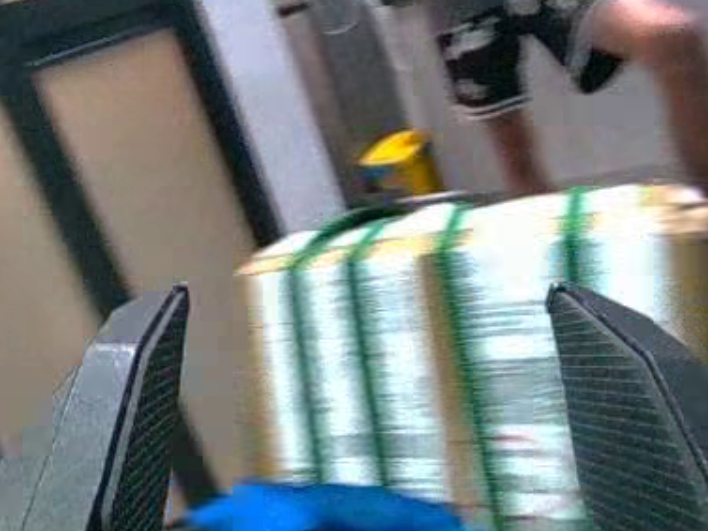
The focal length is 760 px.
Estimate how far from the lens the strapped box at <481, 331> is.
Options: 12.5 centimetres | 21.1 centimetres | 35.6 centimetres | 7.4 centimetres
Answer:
35.6 centimetres
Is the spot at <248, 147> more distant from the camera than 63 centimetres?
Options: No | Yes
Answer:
Yes
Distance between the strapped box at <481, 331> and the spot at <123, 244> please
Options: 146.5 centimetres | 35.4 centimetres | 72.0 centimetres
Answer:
72.0 centimetres
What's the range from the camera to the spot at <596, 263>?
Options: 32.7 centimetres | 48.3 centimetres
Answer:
32.7 centimetres
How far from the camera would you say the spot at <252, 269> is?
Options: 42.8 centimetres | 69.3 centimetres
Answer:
42.8 centimetres
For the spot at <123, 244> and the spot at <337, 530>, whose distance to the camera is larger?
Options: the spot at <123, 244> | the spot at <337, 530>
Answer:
the spot at <123, 244>
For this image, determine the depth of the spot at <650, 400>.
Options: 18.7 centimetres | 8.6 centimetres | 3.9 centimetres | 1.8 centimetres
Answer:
8.6 centimetres
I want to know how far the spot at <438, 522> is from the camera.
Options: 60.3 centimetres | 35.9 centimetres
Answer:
35.9 centimetres
